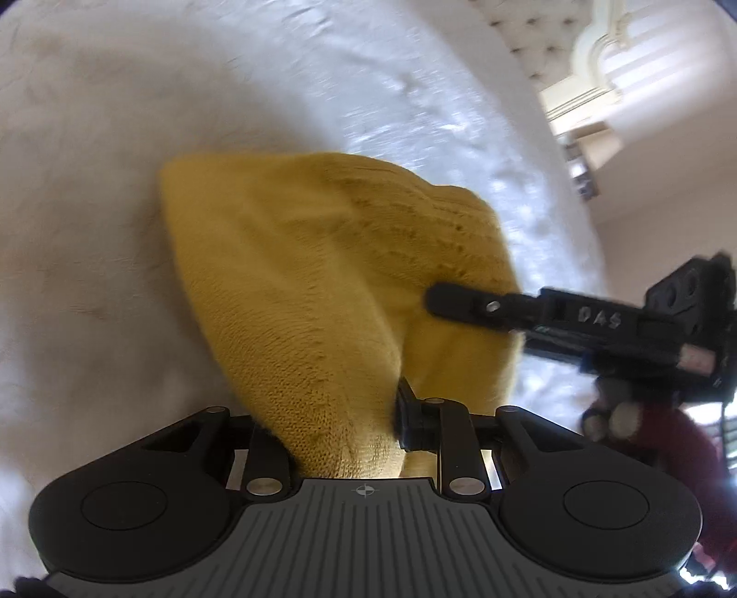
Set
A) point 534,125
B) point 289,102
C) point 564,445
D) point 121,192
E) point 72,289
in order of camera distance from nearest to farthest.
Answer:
point 564,445 → point 72,289 → point 121,192 → point 289,102 → point 534,125

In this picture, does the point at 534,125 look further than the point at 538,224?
Yes

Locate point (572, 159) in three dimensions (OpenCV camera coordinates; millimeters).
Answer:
(1115, -790, 1467)

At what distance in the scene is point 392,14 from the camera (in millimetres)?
481

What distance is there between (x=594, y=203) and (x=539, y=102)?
977mm

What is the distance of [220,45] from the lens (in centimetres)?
17.6

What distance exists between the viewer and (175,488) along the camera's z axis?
0.056 meters

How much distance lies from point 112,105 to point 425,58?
0.547 metres

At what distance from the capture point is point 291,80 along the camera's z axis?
21.6cm

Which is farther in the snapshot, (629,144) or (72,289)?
(629,144)

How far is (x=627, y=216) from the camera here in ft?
5.757

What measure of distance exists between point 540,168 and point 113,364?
3.181 ft

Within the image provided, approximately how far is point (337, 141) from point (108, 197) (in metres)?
0.165

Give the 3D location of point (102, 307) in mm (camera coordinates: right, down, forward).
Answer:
(-103, 0, 106)

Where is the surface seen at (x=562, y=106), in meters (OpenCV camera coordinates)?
(0.990, -1.000, 1.282)

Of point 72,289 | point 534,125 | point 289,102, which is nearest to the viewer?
point 72,289

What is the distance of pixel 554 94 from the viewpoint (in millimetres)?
1229

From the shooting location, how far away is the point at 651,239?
1585mm

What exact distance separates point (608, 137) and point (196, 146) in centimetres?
199.4

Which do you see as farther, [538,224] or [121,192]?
[538,224]

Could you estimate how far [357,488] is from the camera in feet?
0.205

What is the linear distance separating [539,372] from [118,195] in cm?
42.8

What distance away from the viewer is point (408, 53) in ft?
1.399
